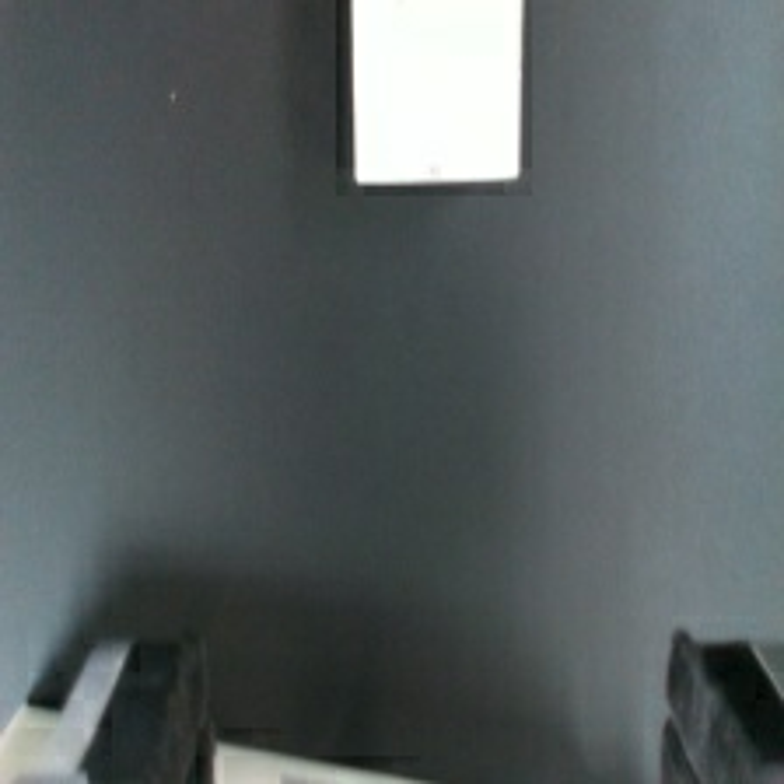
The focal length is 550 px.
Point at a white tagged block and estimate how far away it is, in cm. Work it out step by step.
Pixel: (435, 85)
Edge pixels: (355, 92), (519, 92)
Span in pixels = 519 − 355 = 164 px
Physical span ≈ 3.0 cm
Distance = focal length × physical span ÷ span in pixels = 550 × 3.0 ÷ 164 = 10.1 cm
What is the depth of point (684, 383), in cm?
13.9
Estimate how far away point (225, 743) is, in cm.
14.7
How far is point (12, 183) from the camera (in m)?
0.130
